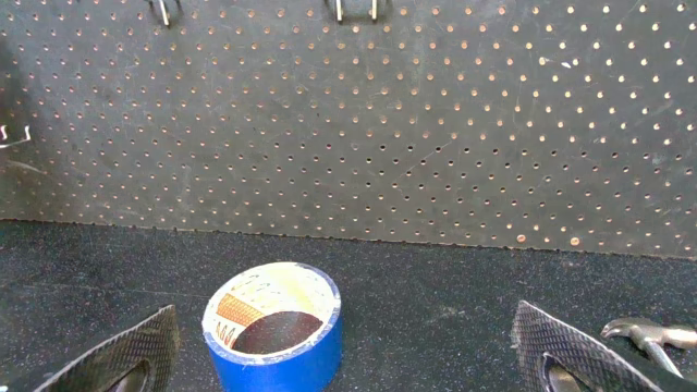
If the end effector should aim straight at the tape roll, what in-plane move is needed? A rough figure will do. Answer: Shift 63 millimetres to the left and 149 millimetres down.
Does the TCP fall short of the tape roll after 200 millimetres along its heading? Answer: no
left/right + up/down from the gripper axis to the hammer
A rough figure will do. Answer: Just 219 millimetres to the right and 136 millimetres down.
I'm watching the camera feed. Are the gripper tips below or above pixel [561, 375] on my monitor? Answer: In the photo, the gripper tips are above pixel [561, 375].
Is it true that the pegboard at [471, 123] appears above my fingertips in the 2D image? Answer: Yes.
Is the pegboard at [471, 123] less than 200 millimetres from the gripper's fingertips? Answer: no
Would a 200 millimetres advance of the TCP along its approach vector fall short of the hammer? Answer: no
